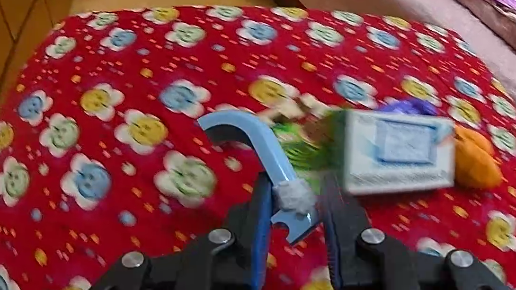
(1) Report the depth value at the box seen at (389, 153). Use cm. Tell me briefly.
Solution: In camera coordinates, the box seen at (389, 153) has a depth of 16.9 cm.
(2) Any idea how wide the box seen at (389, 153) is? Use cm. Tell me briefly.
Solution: The physical width of the box seen at (389, 153) comes out to 4.9 cm.
